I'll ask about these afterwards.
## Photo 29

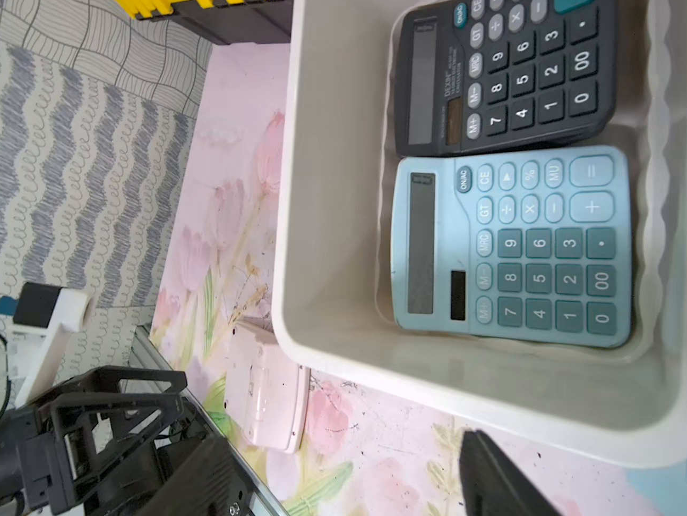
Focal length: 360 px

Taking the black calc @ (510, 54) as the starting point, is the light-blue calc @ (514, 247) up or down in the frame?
down
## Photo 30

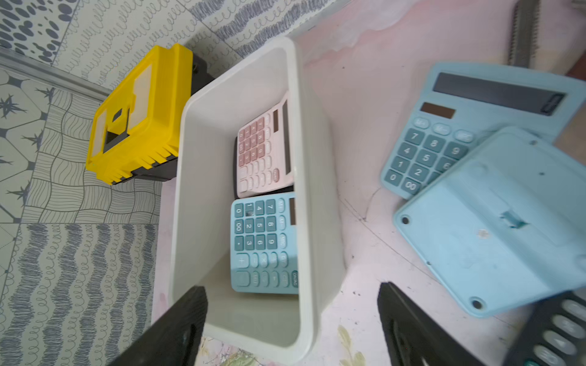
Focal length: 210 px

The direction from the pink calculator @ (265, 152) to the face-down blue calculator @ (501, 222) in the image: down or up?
down
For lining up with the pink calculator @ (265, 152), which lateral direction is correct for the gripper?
left
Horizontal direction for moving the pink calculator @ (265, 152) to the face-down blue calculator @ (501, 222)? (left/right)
right
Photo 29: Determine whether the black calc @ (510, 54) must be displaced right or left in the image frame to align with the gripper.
left
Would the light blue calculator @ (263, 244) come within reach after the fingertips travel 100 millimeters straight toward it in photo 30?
no
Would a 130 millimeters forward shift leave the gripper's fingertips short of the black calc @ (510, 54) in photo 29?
yes
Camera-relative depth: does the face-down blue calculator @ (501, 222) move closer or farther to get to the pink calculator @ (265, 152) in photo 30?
farther
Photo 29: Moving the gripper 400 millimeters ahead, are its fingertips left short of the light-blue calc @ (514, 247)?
no
